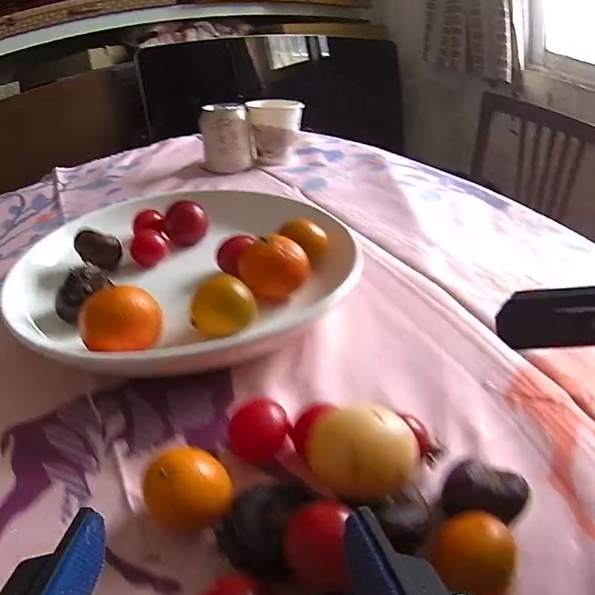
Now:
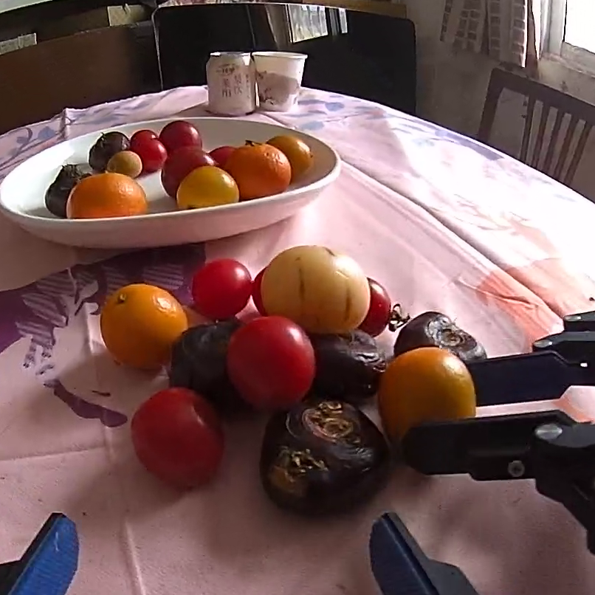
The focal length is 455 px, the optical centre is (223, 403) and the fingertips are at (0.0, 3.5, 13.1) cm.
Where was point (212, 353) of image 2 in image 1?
[264, 530]
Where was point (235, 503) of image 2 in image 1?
out of view
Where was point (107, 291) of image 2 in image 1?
[134, 426]
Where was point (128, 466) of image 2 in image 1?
out of view
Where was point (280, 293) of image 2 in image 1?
[332, 464]
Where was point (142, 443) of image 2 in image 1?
out of view
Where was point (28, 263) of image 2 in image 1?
[44, 386]
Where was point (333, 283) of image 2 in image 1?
[383, 453]
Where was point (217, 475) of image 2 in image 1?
out of view
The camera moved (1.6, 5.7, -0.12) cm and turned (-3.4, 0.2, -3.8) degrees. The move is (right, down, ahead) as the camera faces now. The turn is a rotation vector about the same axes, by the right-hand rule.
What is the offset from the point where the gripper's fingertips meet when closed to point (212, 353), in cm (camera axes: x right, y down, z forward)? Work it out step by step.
In image 1: (264, 530)
Lens distortion: small
Without the rotation = (264, 530) rotated by (3.4, -0.2, 3.8) degrees = (254, 504)
Parallax in y = 504 - 353 = 151 px
Pixels from centre = 504 - 403 = 101 px
Depth = (focal length * move down - pixels from centre * move ahead) / parallax = (455 * 5.7 - 101 * (-0.12)) / 151 = (2593.5 - (-12.12)) / 151 = 2605.62 / 151 = 17.3 cm
Right of the camera = (x - centre x) * depth / focal length = (212 - 223) * 17.3 / 455 = -0.4 cm
Down from the camera = (y - centre y) * depth / focal length = (353 - 403) * 17.3 / 455 = -1.9 cm
Offset = (right, down, depth) - fingertips = (-0.4, -1.9, 17.3) - (0.0, 3.5, 13.1) = (-0.4, -5.4, 4.2) cm
If I closed now, would that point be between the fingertips? no
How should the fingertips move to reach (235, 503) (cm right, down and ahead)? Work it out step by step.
In image 1: out of view, so can't triangulate
Depth: about 15.1 cm
Right of the camera = (x - centre x) * depth / focal length = (235 - 223) * 15.1 / 455 = 0.4 cm
Down from the camera = (y - centre y) * depth / focal length = (503 - 403) * 15.1 / 455 = 3.3 cm
Offset = (right, down, depth) - fingertips = (0.4, 3.3, 15.1) - (0.0, 3.5, 13.1) = (0.4, -0.2, 2.0) cm
If I closed now, would that point be between the fingertips? no
